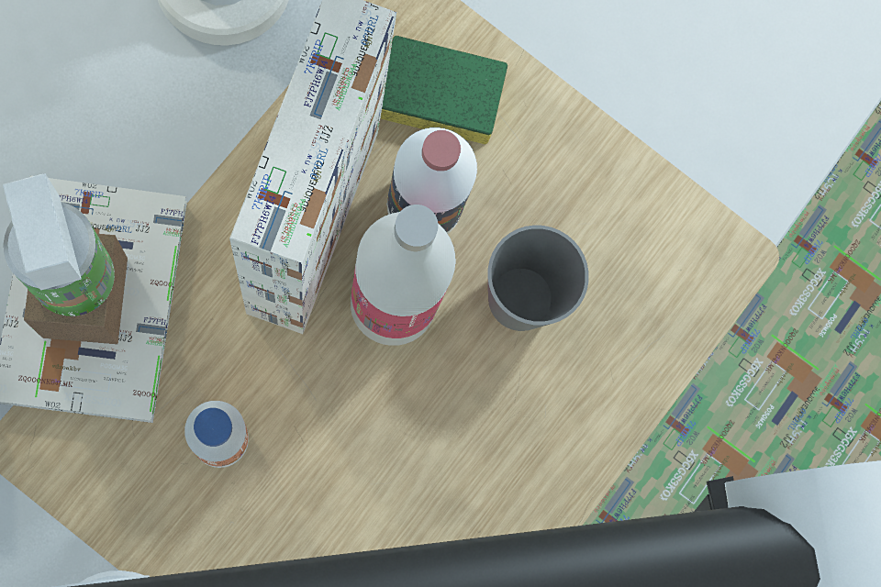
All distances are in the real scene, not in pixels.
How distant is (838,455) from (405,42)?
111.5 centimetres

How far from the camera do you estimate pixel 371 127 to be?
1.28 meters

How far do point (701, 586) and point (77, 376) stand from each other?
766mm

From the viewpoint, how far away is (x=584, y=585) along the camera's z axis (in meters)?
0.67

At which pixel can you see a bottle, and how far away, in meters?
(401,275), 1.151 meters

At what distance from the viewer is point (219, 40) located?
1.39 m

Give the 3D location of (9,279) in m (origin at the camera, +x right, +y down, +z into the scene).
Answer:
(-0.375, -0.012, 1.351)

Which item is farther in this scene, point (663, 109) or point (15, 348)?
point (663, 109)

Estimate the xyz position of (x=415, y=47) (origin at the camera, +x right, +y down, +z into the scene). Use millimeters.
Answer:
(-22, -219, 1383)

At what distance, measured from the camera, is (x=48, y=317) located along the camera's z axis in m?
1.24

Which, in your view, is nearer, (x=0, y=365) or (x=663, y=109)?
(x=0, y=365)

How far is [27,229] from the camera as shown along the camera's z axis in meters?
1.06

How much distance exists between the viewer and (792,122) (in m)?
1.44

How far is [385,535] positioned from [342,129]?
1.339ft

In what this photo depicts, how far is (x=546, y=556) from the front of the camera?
667 mm

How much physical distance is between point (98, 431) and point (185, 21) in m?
0.37

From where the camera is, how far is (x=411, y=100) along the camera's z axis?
1374mm
